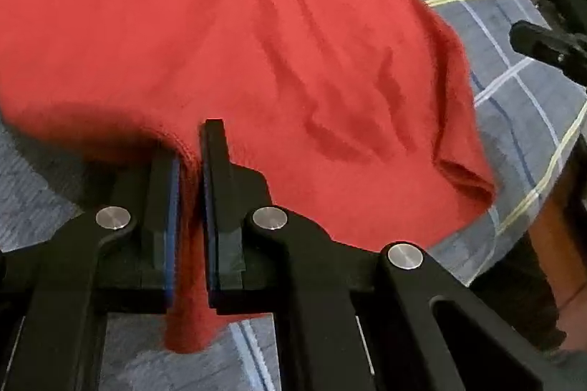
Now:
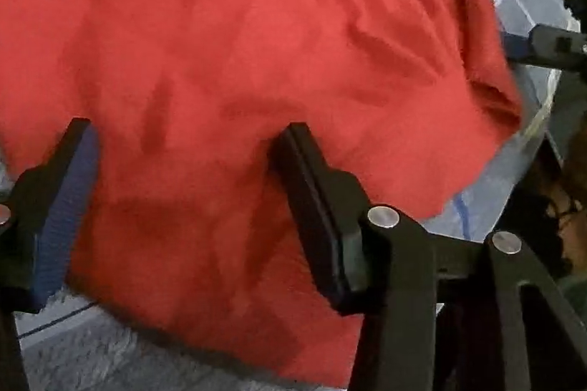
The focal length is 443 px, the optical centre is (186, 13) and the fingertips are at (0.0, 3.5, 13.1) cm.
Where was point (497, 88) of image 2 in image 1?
[466, 167]
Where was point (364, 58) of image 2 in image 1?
[314, 145]
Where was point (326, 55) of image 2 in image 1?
[276, 141]
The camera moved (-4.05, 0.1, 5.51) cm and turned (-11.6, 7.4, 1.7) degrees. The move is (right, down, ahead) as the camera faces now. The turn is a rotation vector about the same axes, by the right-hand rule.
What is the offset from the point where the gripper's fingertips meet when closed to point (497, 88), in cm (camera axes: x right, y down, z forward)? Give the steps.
Match in image 1: (466, 167)
Lens distortion: too large to triangulate
Depth by eye ≈ 22.5 cm
Right of the camera ≈ 19.5 cm
Down from the camera ≈ 4.7 cm
Offset = (right, down, depth) - fingertips = (19.5, 4.7, 22.5) - (0.0, 3.5, 13.1) = (19.5, 1.2, 9.4) cm
Between the fingers? no
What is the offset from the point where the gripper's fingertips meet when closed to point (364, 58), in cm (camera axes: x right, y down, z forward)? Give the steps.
Match in image 1: (314, 145)
Lens distortion: small
Without the rotation = (314, 145) rotated by (11.6, -7.4, -1.7) degrees = (253, 47)
Shift in x = 253 - 364 = -111 px
Pixels from centre = 253 - 186 = 67 px
Depth = (focal length * move right - pixels from centre * move ahead) / shift = (443 * (-4.05) - 67 * 5.51) / (-111) = (-1794.15 - 369.17) / (-111) = -2163.32 / (-111) = 19.5 cm
Right of the camera ≈ 8.4 cm
Down from the camera ≈ 2.1 cm
Offset = (right, down, depth) - fingertips = (8.4, 2.1, 19.5) - (0.0, 3.5, 13.1) = (8.4, -1.4, 6.4) cm
Between the fingers? no
